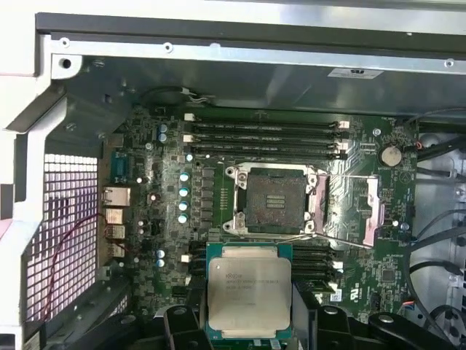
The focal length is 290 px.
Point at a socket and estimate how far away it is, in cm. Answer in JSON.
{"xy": [273, 200], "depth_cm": 29.1}
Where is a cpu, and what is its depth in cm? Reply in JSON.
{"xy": [249, 291], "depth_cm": 14.5}
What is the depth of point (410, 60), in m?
0.142
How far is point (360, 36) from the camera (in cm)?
13.9
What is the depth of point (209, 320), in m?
0.145
